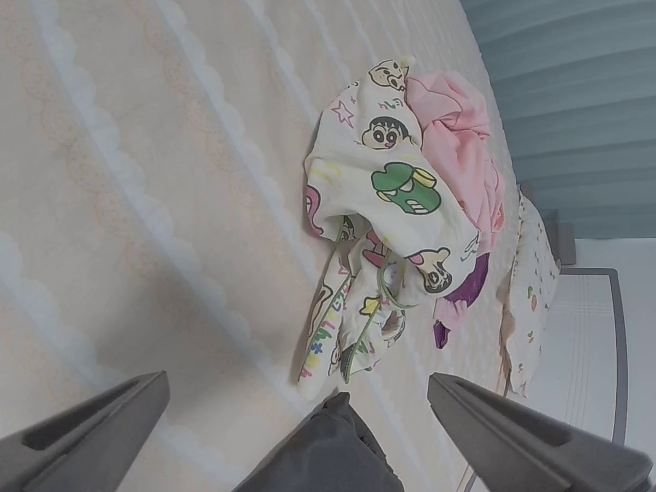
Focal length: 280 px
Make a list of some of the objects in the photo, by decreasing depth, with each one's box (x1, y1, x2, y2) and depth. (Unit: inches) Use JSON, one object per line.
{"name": "pink clothing", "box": [406, 72, 505, 255], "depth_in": 8.6}
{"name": "white cartoon print clothing", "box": [298, 58, 480, 400], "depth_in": 6.5}

